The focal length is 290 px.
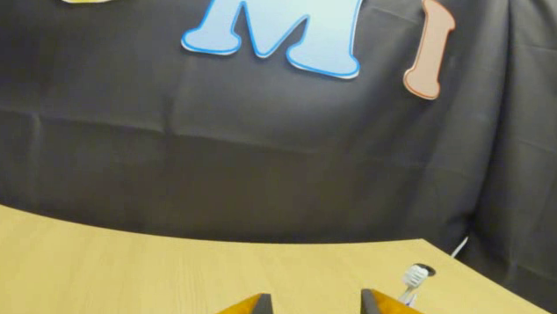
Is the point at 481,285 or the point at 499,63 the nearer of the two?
the point at 481,285

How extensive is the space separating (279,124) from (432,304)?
564 mm

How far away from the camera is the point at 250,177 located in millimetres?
671

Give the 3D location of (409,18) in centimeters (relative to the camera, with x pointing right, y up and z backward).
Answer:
(36.3, 46.9, -66.8)

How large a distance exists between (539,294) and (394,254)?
551mm

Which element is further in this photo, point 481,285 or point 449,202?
point 449,202

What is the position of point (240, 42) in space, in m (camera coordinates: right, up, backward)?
(-0.096, 0.298, -0.600)

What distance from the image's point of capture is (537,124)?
0.623 meters

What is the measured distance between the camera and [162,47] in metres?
0.565

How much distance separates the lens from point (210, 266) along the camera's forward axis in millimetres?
476

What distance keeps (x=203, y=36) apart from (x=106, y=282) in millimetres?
587

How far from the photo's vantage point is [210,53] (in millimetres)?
592

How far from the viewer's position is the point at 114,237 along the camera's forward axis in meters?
0.488

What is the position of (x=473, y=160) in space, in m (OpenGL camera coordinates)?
(0.662, -0.006, -0.794)

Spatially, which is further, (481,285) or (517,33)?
(517,33)

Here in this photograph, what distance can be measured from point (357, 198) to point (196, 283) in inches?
19.88

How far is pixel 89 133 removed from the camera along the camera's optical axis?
1.822 ft

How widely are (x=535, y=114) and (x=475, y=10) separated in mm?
495

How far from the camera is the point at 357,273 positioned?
0.538 m

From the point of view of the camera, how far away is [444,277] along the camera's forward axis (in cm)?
53.6

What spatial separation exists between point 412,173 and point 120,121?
31.76 inches
